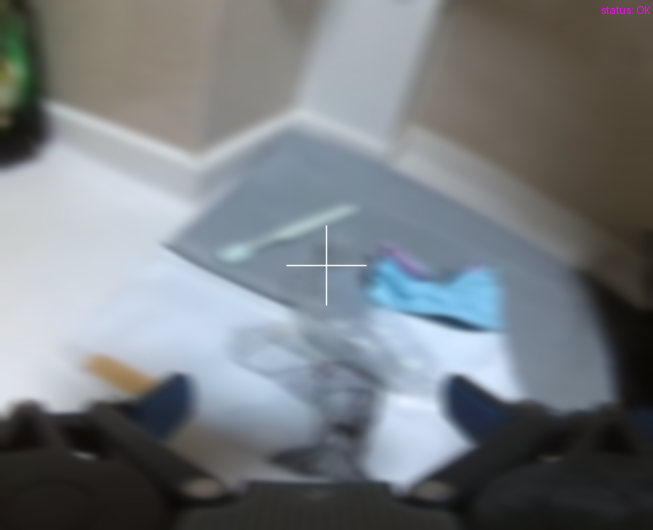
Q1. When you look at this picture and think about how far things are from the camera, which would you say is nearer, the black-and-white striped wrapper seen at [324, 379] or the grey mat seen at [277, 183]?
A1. The black-and-white striped wrapper.

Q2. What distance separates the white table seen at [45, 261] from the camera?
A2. 31.4 cm.

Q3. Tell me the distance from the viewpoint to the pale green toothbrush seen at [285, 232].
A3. 40.4 cm.

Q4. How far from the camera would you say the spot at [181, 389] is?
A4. 12.4 cm.

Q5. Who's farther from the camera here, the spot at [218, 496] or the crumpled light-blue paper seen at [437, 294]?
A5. The crumpled light-blue paper seen at [437, 294].

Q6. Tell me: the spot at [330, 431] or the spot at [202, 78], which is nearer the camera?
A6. The spot at [330, 431].

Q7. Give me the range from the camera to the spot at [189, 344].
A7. 28.1 cm.

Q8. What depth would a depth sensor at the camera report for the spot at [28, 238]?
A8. 32.8 cm.

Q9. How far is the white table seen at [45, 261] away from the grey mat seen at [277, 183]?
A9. 28.2 cm.

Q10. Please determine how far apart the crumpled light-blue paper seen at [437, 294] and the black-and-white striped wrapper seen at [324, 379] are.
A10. 14.7 cm.

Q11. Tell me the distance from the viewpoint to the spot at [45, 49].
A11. 37.4 cm.

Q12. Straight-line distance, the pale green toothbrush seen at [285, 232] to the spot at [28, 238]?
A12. 29.0 cm.

